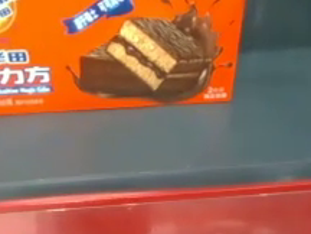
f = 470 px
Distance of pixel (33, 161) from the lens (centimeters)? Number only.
25.7
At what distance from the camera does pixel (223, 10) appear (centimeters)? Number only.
27.4
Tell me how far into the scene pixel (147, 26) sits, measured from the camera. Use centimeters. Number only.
27.1
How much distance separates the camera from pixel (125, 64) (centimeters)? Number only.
28.3
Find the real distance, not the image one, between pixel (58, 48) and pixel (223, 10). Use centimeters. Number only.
9.4
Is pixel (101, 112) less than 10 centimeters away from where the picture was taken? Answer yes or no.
No
